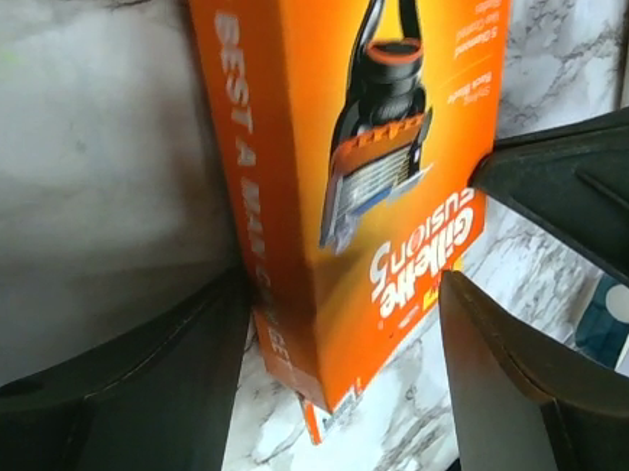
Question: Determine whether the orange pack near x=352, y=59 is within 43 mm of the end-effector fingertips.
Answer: No

